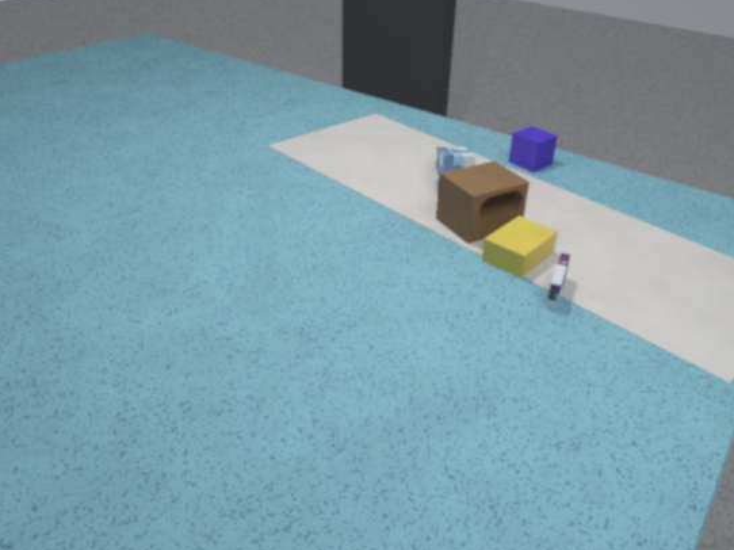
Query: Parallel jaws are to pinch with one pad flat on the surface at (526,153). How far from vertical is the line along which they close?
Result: 90°.
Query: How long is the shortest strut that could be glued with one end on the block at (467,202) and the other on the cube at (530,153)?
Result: 12.9cm.
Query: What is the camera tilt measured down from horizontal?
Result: 34°.
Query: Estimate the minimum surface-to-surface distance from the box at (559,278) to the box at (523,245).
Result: 2.5cm.
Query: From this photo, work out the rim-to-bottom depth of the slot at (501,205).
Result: 2.9cm.
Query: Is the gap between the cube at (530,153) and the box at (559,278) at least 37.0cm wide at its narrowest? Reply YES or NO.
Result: NO.
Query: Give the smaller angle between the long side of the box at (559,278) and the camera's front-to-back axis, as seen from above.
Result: 23°.
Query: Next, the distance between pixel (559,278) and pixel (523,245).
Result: 6.7cm.
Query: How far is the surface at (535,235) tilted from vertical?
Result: 90°.
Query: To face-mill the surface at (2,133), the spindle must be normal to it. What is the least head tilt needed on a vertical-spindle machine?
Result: 0°.
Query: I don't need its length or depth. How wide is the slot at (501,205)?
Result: 3.1cm.
